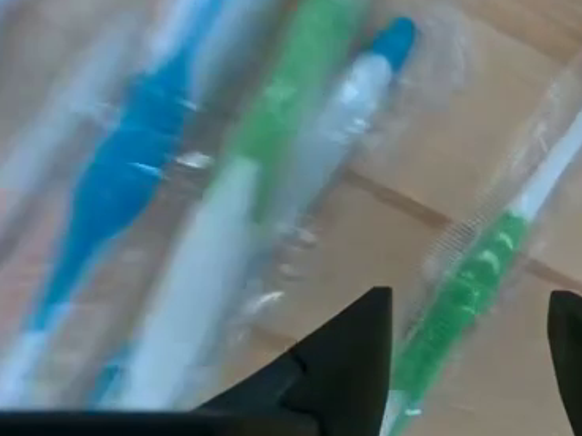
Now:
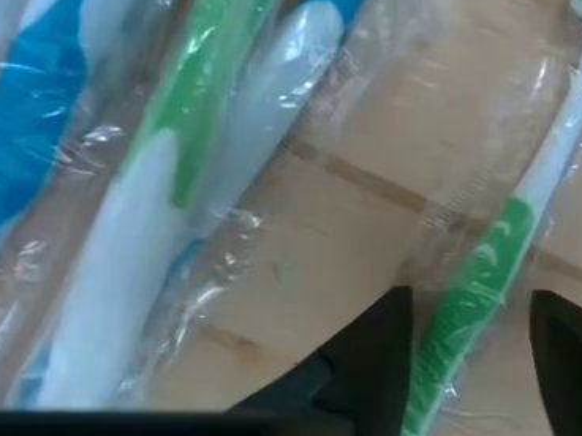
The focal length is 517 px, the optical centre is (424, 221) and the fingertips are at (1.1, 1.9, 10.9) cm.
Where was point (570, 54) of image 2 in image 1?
[576, 99]
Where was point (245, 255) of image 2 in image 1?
[300, 265]
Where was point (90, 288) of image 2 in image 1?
[173, 291]
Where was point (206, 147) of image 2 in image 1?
[277, 175]
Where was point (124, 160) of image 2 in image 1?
[209, 184]
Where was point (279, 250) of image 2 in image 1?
[329, 262]
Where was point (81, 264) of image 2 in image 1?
[167, 271]
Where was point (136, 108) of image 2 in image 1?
[221, 141]
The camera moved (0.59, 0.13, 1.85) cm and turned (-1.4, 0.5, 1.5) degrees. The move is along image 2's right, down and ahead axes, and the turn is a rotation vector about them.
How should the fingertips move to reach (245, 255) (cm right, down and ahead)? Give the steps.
Match in image 1: (300, 265)
Lens distortion: small
Corrected for the turn = (300, 265) rotated by (1.4, -0.5, -1.5) degrees = (296, 256)
Disparity in x = 296 − 245 = 51 px
Pixels from centre = 296 − 424 = -128 px
Depth = (focal length × move right − pixels from centre × move ahead) / disparity = (517 × 0.59 − (-128) × 1.85) / 51 = (305.03 − (-236.8)) / 51 = 541.83 / 51 = 10.6 cm
Right of the camera = (x − centre x) × depth / focal length = (245 − 424) × 10.6 / 517 = -3.7 cm
Down from the camera = (y − centre y) × depth / focal length = (255 − 221) × 10.6 / 517 = 0.7 cm
From the fingertips = (right, down, depth) − fingertips = (-3.7, 0.7, 10.6) − (1.1, 1.9, 10.9) = (-4.8, -1.2, -0.3) cm
Between the fingers? maybe
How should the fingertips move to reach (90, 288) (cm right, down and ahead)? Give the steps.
Match in image 1: (173, 291)
Lens distortion: small
Corrected for the turn = (173, 291) rotated by (1.4, -0.5, -1.5) degrees = (170, 285)
Disparity in x = 170 − 90 = 80 px
Pixels from centre = 170 − 424 = -254 px
Depth = (focal length × move right − pixels from centre × move ahead) / disparity = (517 × 0.59 − (-254) × 1.85) / 80 = (305.03 − (-469.9)) / 80 = 774.93 / 80 = 9.7 cm
Right of the camera = (x − centre x) × depth / focal length = (90 − 424) × 9.7 / 517 = -6.3 cm
Down from the camera = (y − centre y) × depth / focal length = (288 − 221) × 9.7 / 517 = 1.3 cm
From the fingertips = (right, down, depth) − fingertips = (-6.3, 1.3, 9.7) − (1.1, 1.9, 10.9) = (-7.4, -0.6, -1.2) cm
Between the fingers? no
